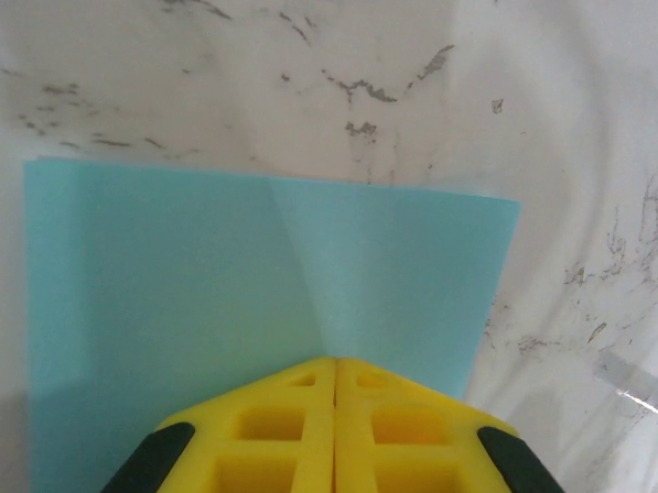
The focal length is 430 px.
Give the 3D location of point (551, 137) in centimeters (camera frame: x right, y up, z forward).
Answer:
(6.0, 2.9, 11.5)

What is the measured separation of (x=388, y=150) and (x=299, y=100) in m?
0.022

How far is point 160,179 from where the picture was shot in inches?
2.37

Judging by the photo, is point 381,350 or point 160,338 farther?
point 381,350

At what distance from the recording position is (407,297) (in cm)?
9.8

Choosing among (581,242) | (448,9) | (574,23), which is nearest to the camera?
(448,9)

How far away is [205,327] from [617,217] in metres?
0.153

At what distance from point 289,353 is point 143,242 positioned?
0.117ft

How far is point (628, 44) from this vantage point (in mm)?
123

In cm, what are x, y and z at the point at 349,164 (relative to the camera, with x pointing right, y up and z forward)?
(0.4, 1.5, 7.9)

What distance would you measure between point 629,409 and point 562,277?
166 millimetres

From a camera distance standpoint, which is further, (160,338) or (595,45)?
(595,45)

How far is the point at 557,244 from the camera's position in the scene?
0.134 meters

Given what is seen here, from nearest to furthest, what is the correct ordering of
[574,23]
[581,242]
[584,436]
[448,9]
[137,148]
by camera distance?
[137,148]
[448,9]
[574,23]
[581,242]
[584,436]

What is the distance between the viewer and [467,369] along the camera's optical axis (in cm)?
12.6

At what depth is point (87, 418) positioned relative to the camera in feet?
0.214

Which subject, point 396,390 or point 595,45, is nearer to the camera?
point 396,390

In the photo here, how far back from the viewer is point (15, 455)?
6.1 cm

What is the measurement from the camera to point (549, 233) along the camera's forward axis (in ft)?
0.425

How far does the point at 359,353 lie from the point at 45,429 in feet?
0.191

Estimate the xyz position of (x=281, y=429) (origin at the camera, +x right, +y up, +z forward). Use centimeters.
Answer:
(-0.8, -3.1, 7.2)

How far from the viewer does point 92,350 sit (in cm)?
6.2
